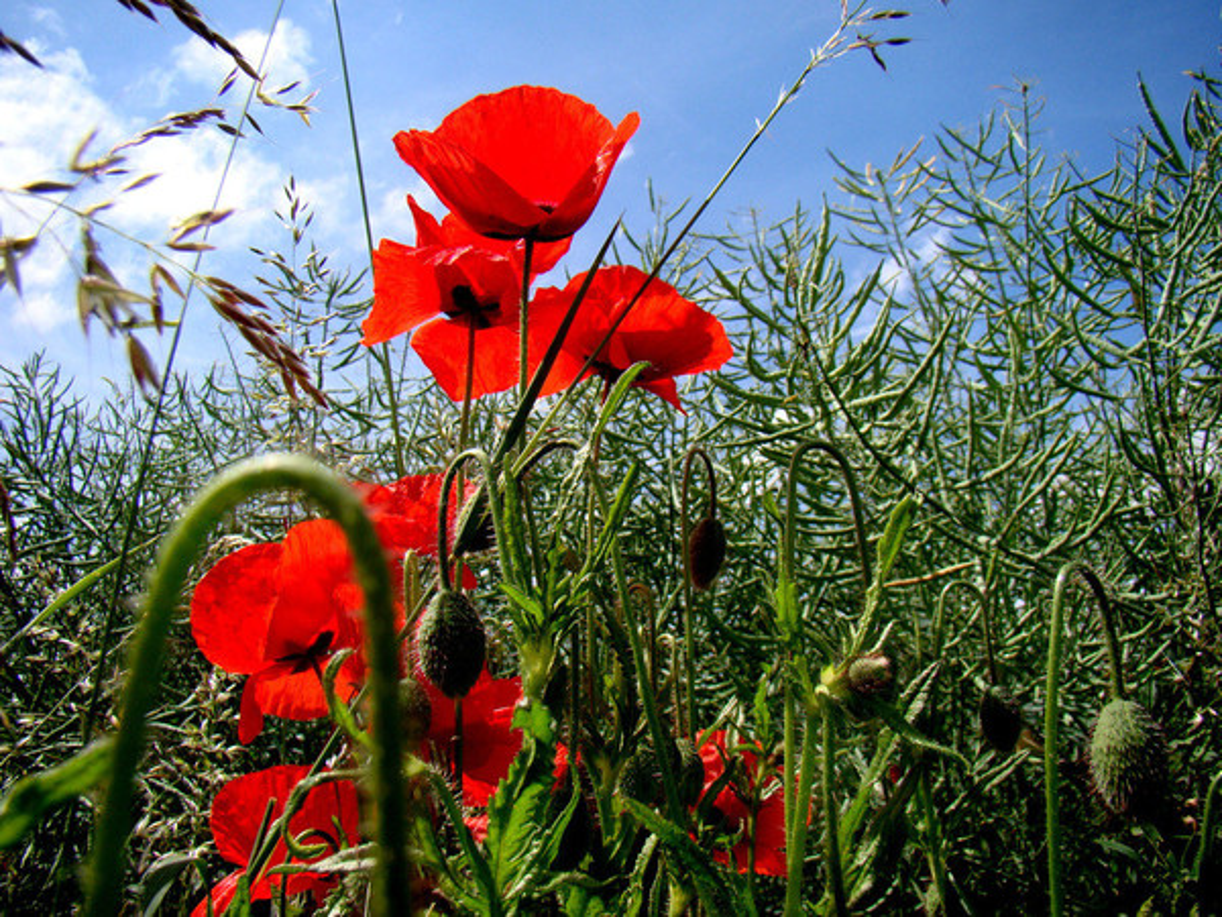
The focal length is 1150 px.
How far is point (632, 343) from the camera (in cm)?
31.7
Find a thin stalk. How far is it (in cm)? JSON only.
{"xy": [524, 320], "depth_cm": 27.7}
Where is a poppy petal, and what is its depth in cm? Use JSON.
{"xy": [467, 186], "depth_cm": 28.6}
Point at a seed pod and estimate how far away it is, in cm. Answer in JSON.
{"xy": [1129, 761], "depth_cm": 25.6}
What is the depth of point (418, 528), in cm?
27.4
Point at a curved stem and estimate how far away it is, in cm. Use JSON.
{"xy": [689, 577], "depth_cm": 28.1}
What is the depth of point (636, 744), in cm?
26.3
